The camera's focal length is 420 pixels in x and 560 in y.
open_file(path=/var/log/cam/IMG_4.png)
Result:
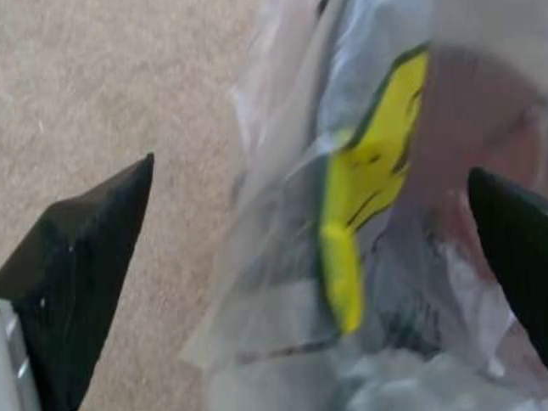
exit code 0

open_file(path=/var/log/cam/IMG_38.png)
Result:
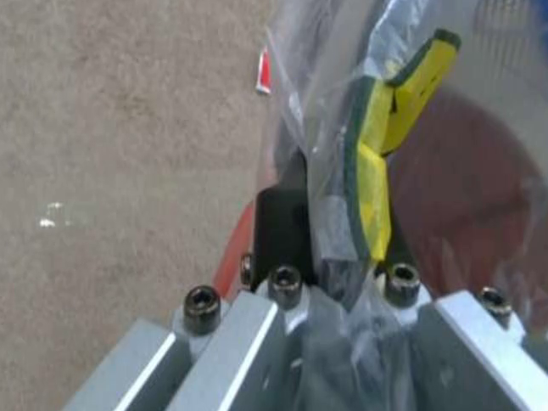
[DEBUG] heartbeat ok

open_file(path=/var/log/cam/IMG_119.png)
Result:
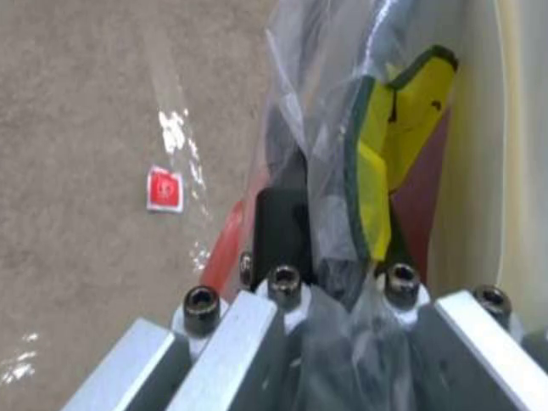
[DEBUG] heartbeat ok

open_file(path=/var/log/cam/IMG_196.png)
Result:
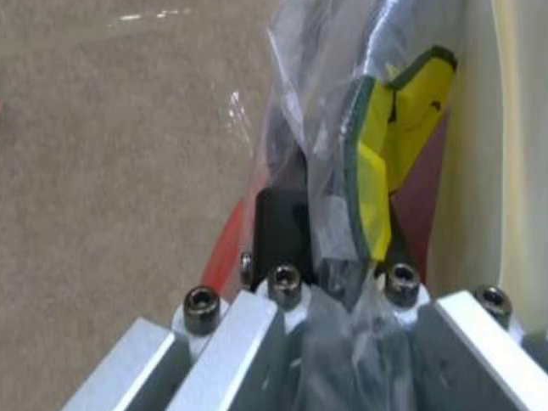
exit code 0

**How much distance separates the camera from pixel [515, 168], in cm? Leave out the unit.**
12.0

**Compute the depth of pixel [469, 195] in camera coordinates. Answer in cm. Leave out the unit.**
13.0

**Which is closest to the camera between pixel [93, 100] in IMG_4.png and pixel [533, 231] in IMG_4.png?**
pixel [533, 231] in IMG_4.png

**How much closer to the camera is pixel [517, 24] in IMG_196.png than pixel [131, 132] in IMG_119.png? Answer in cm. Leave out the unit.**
48.9

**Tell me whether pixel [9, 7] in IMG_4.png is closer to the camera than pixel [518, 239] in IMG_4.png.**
nope

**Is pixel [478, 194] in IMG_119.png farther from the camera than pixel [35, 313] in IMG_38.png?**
nope

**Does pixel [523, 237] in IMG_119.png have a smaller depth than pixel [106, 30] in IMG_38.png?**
yep

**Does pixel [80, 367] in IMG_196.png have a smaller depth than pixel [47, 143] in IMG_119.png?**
yep

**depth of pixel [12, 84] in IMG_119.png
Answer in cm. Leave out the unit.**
59.9

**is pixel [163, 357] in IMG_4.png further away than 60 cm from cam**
nope

